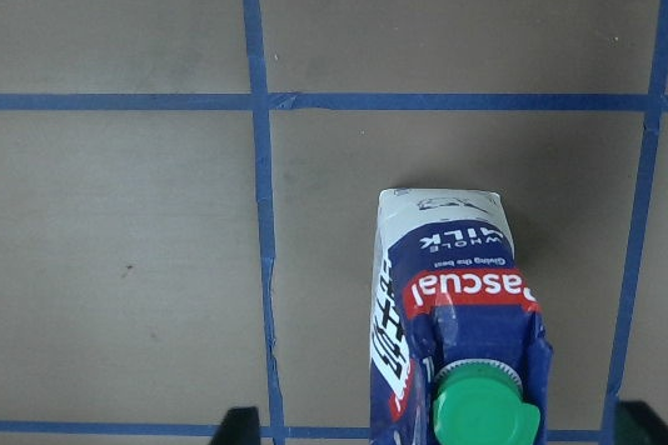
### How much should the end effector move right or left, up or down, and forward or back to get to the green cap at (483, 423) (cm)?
1.9cm to the right, 1.7cm down, 2.9cm forward

